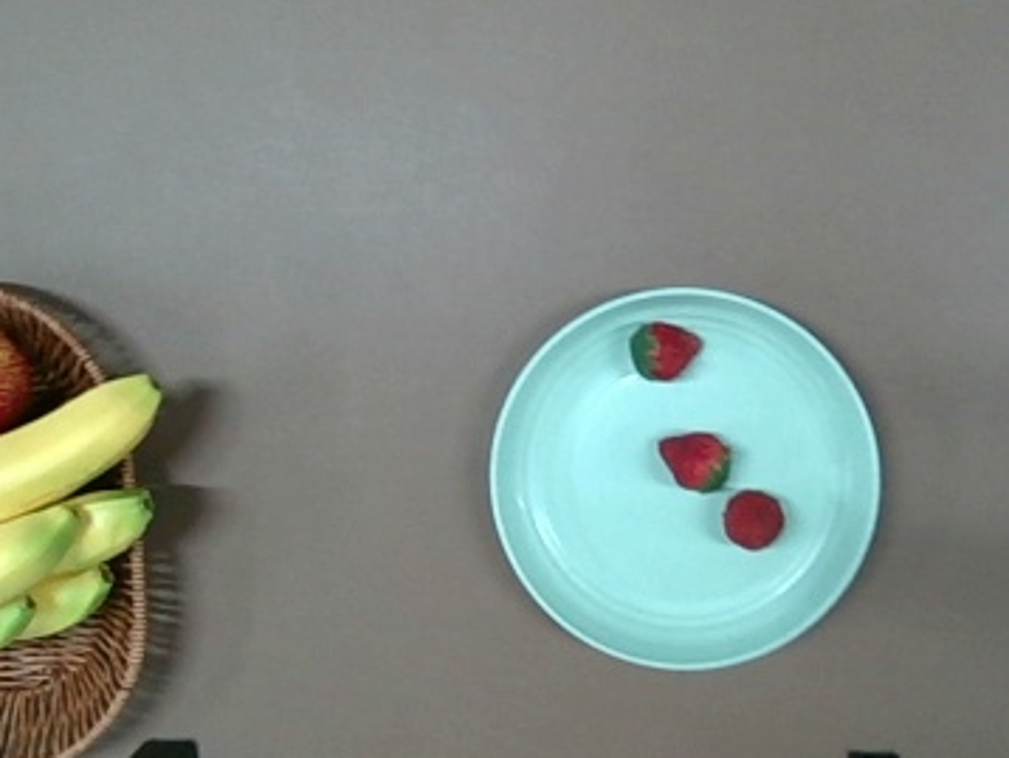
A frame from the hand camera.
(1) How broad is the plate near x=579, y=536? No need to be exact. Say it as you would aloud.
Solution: twenty centimetres
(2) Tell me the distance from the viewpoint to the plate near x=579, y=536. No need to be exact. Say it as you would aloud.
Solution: fifty-nine centimetres
